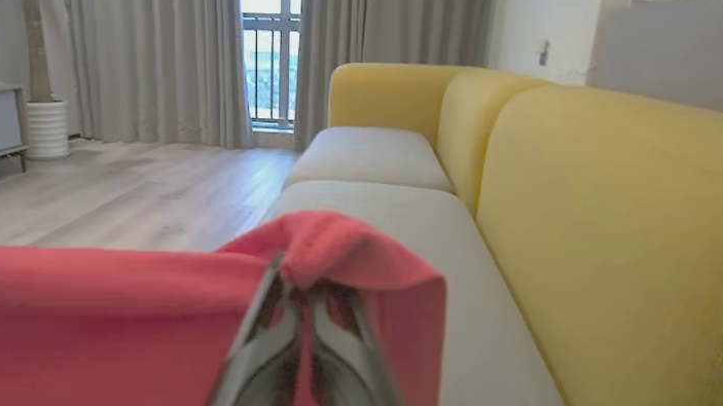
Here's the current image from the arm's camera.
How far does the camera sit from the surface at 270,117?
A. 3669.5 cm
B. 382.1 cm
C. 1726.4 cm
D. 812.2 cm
B
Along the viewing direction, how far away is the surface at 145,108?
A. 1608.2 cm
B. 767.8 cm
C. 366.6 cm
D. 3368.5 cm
C
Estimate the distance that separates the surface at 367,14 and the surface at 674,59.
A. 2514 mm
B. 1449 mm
A
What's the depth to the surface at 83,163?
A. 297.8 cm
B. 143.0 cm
A
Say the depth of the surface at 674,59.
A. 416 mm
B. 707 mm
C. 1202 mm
C
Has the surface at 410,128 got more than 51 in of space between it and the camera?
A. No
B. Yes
B
